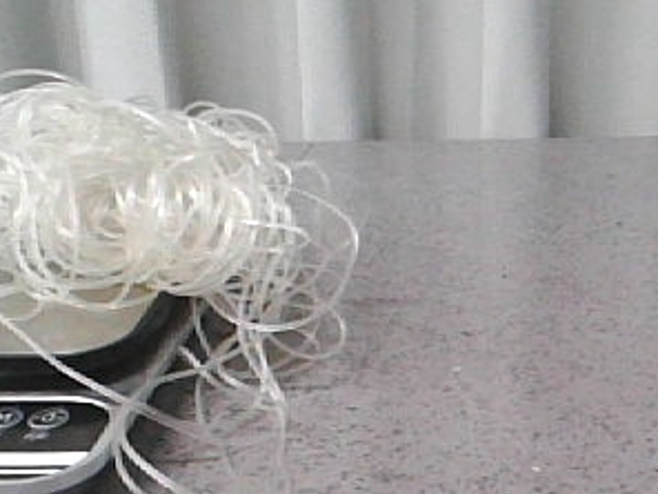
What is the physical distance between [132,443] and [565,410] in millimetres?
150

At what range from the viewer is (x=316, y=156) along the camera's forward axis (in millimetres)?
764

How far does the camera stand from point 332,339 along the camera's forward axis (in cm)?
45.3

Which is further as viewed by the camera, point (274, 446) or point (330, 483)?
point (274, 446)

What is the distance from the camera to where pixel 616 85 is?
786mm

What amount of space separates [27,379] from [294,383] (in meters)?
0.096

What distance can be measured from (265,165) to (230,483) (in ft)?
0.507

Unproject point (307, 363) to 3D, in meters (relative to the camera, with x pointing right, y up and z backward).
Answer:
(-0.008, -0.046, -0.430)

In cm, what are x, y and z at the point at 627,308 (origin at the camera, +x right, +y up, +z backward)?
(12.9, -2.6, -46.3)

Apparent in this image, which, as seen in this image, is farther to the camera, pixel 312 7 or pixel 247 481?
pixel 312 7

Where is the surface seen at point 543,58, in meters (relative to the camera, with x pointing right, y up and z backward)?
(0.153, 0.134, -0.779)

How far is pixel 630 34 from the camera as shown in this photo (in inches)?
30.46

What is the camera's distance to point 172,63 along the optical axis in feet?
2.720

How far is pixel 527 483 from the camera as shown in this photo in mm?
332

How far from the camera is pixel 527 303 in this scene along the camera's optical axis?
18.76 inches

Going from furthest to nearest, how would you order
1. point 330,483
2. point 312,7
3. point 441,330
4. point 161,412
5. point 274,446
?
point 312,7
point 441,330
point 161,412
point 274,446
point 330,483

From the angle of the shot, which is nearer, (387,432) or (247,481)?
(247,481)

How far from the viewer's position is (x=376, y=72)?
820 millimetres

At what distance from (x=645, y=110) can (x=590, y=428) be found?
47.2cm

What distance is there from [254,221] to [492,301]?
11.8 cm

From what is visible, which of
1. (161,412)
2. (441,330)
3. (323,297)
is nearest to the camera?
(161,412)

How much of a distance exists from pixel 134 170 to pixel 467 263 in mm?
183

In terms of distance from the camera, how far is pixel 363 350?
17.35 inches
